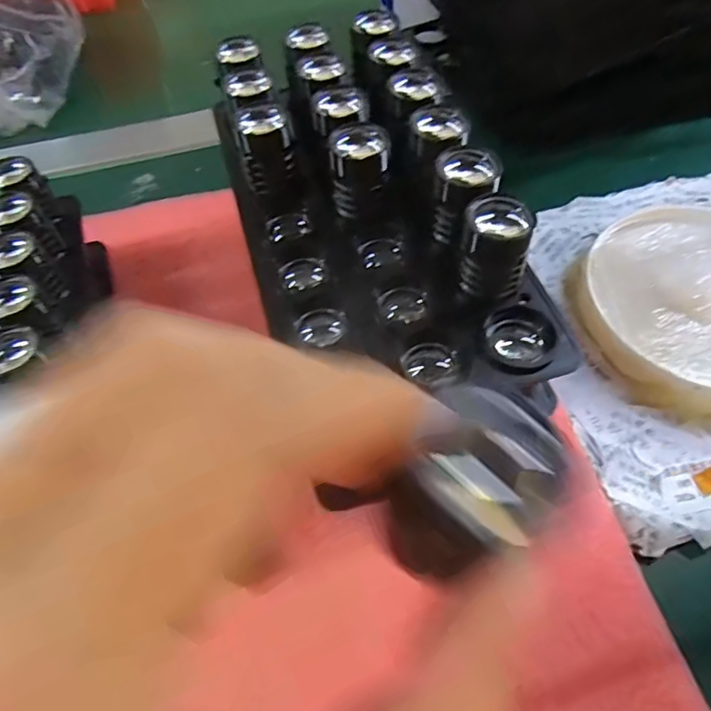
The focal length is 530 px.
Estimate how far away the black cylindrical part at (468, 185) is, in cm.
19.8
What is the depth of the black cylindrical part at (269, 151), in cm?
21.8
